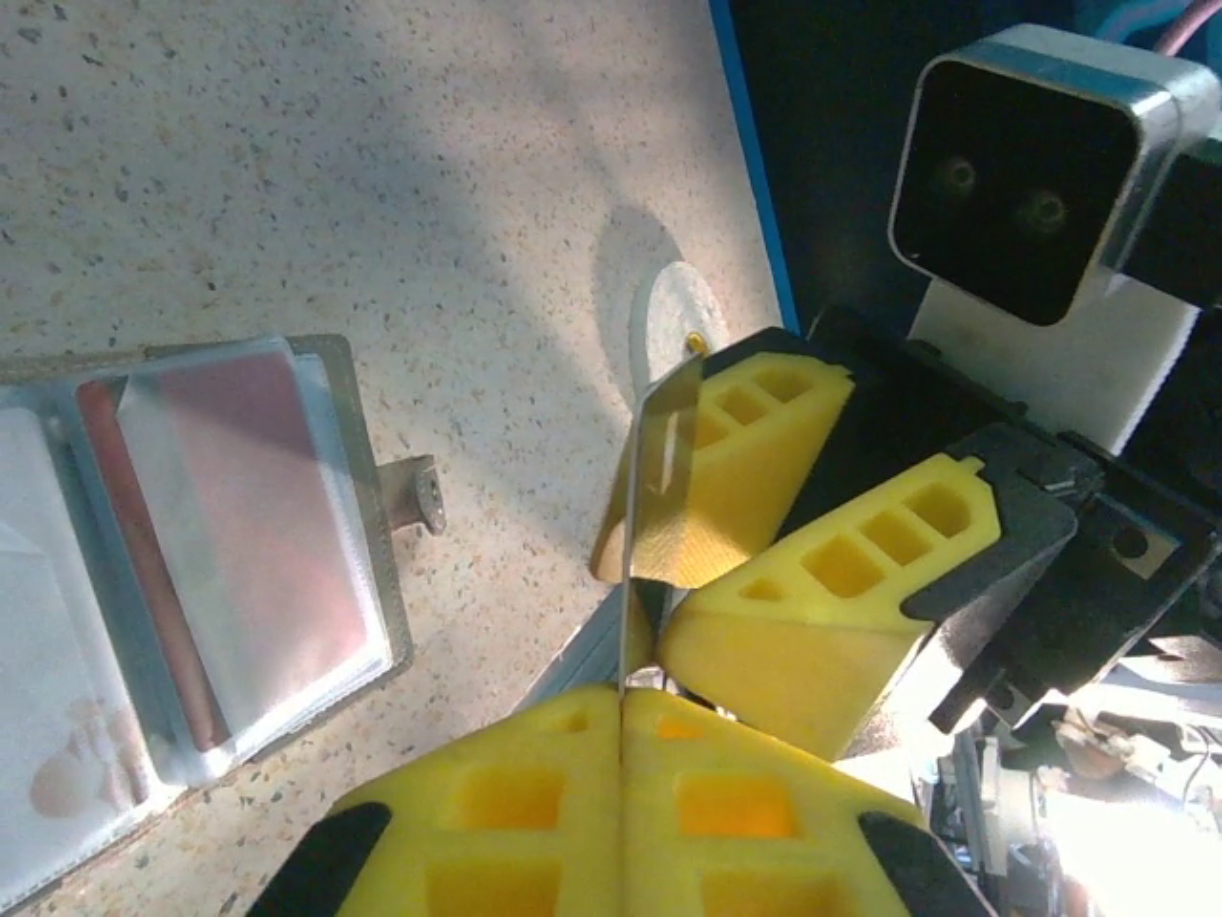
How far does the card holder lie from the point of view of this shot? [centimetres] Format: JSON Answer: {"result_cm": 17.2}
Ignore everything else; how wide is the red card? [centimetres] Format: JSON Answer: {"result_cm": 4.5}
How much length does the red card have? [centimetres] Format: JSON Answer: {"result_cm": 8.5}
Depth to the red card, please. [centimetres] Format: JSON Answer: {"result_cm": 18.2}
